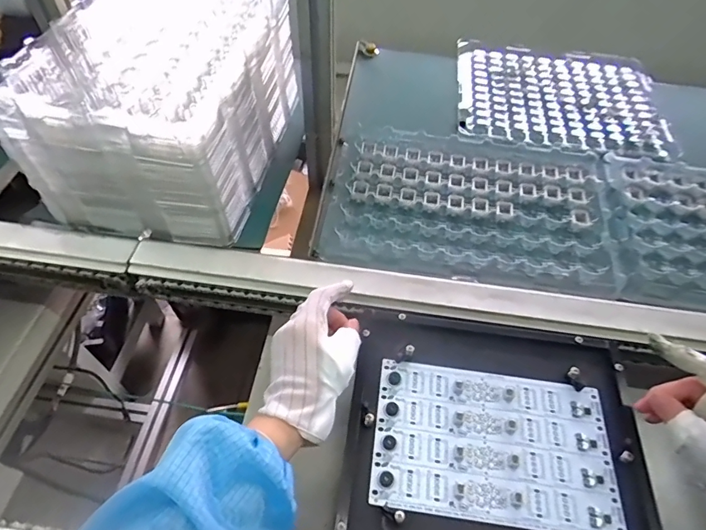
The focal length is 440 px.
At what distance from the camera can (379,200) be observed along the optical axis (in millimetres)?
540

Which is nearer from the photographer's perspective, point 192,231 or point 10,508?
point 192,231

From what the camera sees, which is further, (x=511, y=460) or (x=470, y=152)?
(x=470, y=152)

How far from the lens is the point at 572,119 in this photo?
2.114ft

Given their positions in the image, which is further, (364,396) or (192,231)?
(192,231)

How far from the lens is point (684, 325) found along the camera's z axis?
0.47 m

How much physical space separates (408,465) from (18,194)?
56.8 centimetres

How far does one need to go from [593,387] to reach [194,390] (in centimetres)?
96.4

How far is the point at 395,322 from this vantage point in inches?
17.81

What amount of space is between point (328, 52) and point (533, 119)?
0.32 metres

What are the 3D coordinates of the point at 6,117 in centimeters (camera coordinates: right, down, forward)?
(-32.0, -13.6, 40.4)

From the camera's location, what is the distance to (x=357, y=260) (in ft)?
1.65

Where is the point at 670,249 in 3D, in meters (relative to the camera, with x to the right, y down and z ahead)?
(0.366, -0.018, 0.505)

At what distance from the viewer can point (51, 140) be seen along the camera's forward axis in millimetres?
416

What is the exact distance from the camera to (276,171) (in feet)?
2.03

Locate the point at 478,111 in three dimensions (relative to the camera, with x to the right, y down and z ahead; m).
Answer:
(0.186, -0.227, 0.647)

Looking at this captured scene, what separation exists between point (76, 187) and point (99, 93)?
4.12 inches

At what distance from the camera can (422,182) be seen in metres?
0.55

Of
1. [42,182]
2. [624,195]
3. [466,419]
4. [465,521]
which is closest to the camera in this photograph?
[465,521]

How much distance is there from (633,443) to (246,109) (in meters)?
0.52

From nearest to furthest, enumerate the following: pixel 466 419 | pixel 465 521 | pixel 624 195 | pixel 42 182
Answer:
pixel 465 521, pixel 466 419, pixel 42 182, pixel 624 195

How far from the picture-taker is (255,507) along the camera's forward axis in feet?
1.04

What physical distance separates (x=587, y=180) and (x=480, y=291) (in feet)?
0.76
